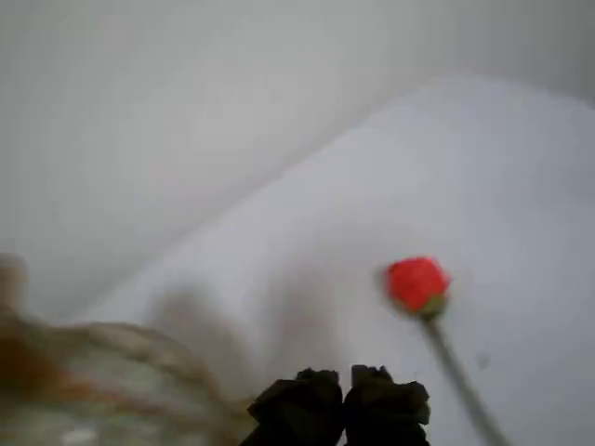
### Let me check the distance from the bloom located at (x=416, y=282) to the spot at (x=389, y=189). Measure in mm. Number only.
127

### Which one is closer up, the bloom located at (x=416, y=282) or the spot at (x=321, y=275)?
bloom located at (x=416, y=282)

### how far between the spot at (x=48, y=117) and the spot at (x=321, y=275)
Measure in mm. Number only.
353

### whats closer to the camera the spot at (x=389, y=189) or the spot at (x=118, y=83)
spot at (x=389, y=189)

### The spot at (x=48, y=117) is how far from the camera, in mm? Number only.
368

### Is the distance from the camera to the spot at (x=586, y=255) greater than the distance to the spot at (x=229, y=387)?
no

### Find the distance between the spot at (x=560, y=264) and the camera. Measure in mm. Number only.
215

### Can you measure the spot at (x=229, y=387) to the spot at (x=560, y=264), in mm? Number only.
263

